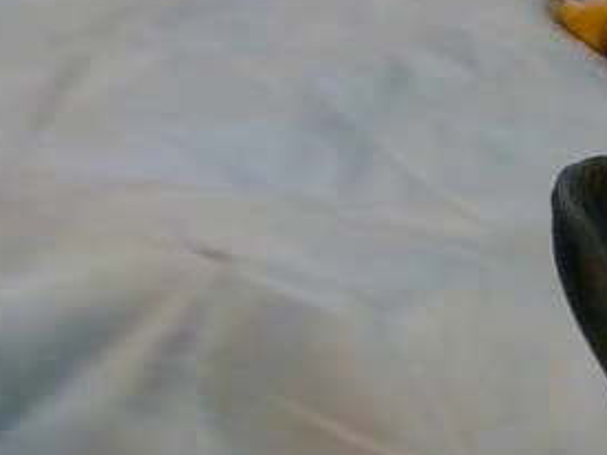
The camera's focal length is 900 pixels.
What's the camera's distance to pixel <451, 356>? 23.6 cm
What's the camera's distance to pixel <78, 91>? 31.6 cm
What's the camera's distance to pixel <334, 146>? 29.5 cm
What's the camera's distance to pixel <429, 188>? 28.1 cm
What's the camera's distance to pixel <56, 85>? 31.8 cm
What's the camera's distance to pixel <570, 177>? 10.8 cm
